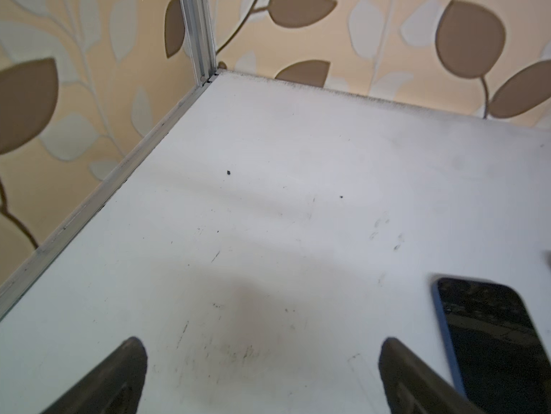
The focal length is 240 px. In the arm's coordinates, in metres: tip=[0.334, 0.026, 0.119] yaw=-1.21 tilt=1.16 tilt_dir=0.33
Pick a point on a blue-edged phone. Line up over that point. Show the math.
Blue-edged phone: at (494, 343)
Spot straight below the gripper: (253, 388)
Error right in the picture ≈ 0.186 m
Error up in the picture ≈ 0.024 m
Picture right, in the arm's axes = (cos(yaw), sin(yaw)) = (cos(-1.21), sin(-1.21)) = (0.353, -0.936)
Picture up, in the arm's axes = (-sin(yaw), cos(yaw)) = (0.936, 0.353)
Move = error right * picture right + error up * picture up = 0.186 * (0.353, -0.936) + 0.024 * (0.936, 0.353) = (0.088, -0.166) m
Target = tip + move = (0.334, 0.026) + (0.088, -0.166) = (0.422, -0.140) m
Length of the move = sqrt(0.088^2 + (-0.166)^2) = 0.188 m
Lined up before moving (within 0.02 m)? 0.188 >= 0.02, so no
